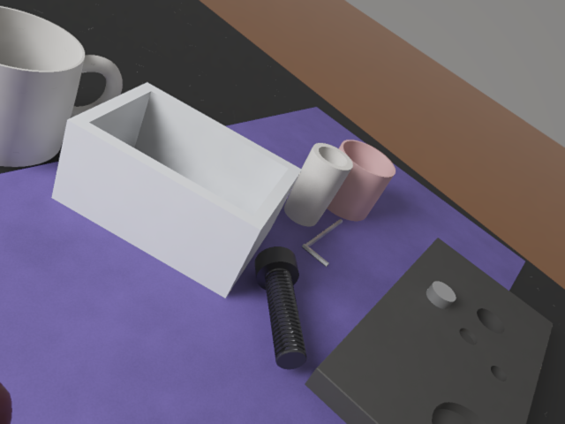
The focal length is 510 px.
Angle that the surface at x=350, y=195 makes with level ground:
90 degrees
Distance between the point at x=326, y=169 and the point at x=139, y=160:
130 mm
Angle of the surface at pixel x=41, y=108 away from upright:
1 degree
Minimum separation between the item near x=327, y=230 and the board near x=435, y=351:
41 mm
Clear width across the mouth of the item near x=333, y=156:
22 mm
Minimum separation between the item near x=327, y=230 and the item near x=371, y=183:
7 mm
